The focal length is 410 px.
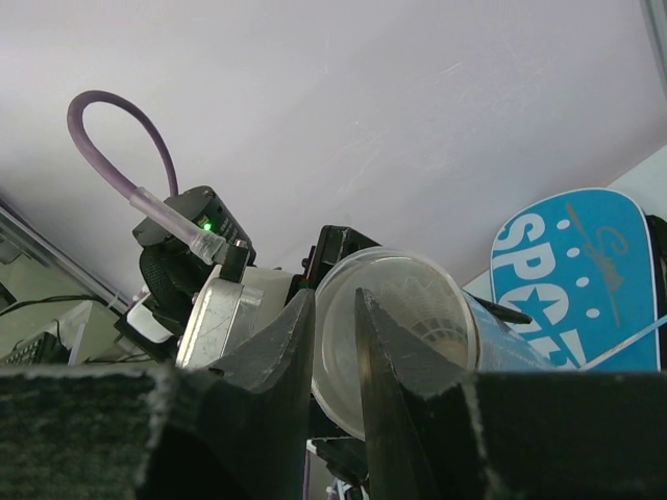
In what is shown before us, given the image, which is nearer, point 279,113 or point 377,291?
point 377,291

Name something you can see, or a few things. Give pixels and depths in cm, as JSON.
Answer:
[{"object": "blue SPORT cover", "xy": [568, 282], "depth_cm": 61.1}]

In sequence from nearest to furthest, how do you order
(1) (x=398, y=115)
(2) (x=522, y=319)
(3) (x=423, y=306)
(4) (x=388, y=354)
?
(4) (x=388, y=354), (3) (x=423, y=306), (2) (x=522, y=319), (1) (x=398, y=115)

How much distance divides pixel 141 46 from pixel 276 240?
35.8 centimetres

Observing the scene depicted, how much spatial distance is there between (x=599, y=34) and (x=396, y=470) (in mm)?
840

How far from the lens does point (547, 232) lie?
71.0 centimetres

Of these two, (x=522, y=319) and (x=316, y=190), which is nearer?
(x=522, y=319)

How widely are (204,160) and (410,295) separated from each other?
0.582 m

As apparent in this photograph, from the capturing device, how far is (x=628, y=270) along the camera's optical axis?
0.563 metres

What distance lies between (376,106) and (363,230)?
0.219m

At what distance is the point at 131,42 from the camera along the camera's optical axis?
1.851 ft

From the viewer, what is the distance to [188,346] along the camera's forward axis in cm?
16.2

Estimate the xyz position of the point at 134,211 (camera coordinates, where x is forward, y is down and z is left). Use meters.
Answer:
(0.663, -0.066, 0.333)

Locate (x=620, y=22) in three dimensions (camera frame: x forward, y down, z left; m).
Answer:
(0.667, -0.380, -0.467)

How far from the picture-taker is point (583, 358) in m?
0.516

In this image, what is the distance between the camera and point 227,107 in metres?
0.625

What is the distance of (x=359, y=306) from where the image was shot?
0.424 feet

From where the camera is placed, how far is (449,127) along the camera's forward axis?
0.699m
